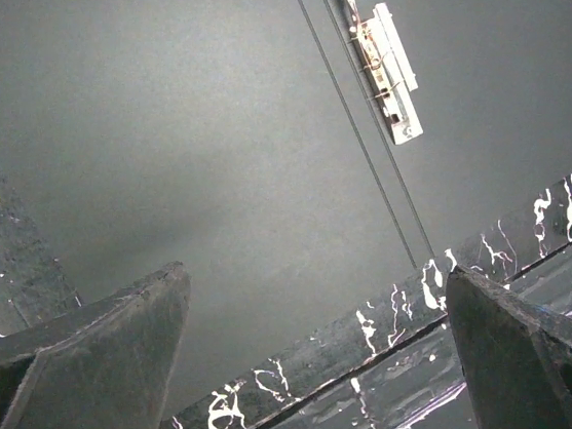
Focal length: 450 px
What's the spatial distance between the surface at (541, 417) and the surface at (90, 408), in centimetres? Return JSON.
Answer:
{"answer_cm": 8.8}
What's the spatial distance between the surface at (175, 144) and the surface at (101, 5), in centimetres? Return JSON.
Answer:
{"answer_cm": 10.1}
What's the spatial distance between the surface at (61, 28) and the surface at (520, 209), in centimetres? Return JSON.
Answer:
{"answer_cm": 39.7}
